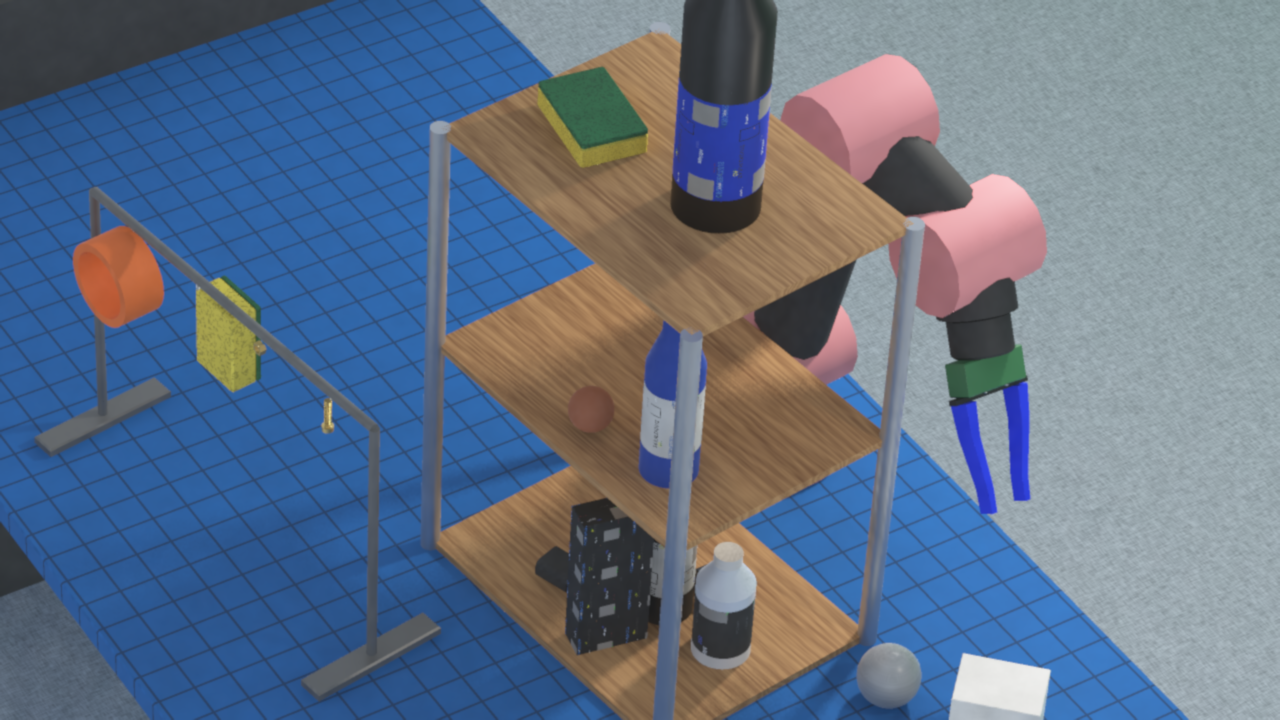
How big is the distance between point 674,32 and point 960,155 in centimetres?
49.9

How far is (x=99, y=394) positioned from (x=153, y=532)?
0.617 feet

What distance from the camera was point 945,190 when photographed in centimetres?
448.7

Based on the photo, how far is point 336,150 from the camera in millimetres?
5250

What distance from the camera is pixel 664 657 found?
443.1 cm

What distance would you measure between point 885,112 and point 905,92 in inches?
1.35

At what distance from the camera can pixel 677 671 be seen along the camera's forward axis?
4.613m

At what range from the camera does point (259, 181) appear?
5.200 m

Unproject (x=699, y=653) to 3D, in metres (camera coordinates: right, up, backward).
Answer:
(0.061, -0.303, -4.618)

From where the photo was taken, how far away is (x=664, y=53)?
449.5 centimetres

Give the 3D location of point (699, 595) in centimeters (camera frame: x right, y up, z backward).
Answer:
(6.1, -24.0, -457.2)

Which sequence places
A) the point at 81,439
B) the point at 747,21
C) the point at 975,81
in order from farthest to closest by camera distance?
1. the point at 975,81
2. the point at 81,439
3. the point at 747,21

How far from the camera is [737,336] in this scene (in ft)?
15.073

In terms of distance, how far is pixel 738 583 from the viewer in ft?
14.949

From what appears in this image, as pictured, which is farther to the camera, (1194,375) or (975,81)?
(975,81)

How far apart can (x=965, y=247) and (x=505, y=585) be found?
2.056 feet

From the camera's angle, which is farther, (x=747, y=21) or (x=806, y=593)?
(x=806, y=593)

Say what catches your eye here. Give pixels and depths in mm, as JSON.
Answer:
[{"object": "box", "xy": [607, 578], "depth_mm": 4565}]
